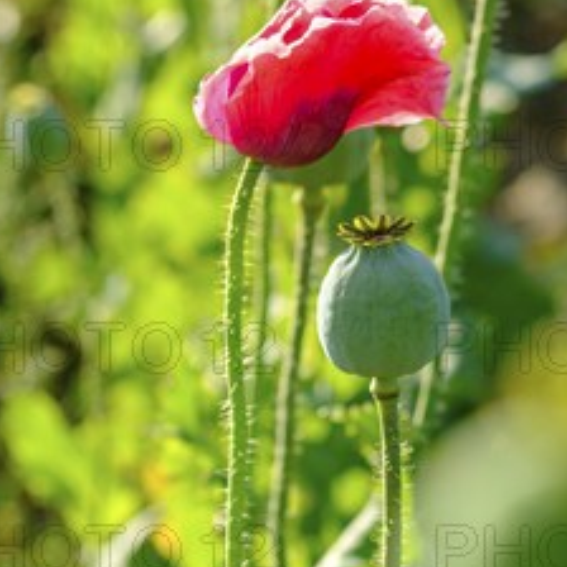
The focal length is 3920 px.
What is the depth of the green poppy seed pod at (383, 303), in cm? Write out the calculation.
Endpoints: (395, 223), (395, 382)
Actual size ≈ 3.9 cm
Size in the image = 382 - 223 = 159 px
Distance from the camera = focal length * actual size / size in the image = 3920 * 3.9 / 159 = 96.2 cm
